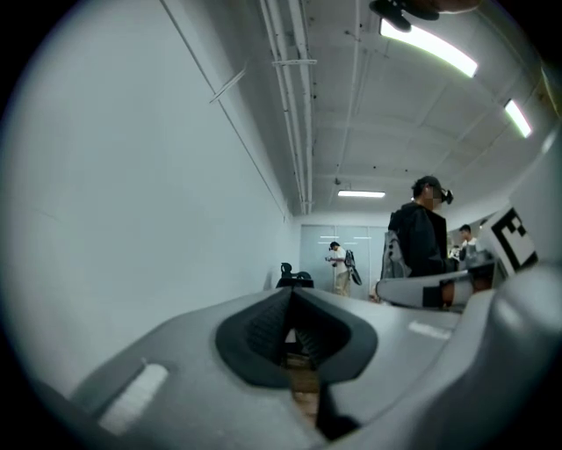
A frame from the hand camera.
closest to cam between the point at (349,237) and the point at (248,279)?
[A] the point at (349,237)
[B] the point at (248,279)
[B]
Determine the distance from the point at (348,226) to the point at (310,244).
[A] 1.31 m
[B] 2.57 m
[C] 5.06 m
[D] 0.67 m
[A]
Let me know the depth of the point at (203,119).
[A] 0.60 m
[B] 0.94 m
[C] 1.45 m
[A]
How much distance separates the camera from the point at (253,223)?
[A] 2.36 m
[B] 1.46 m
[B]
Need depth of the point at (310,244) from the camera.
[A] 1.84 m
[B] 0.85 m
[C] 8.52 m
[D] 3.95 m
[D]
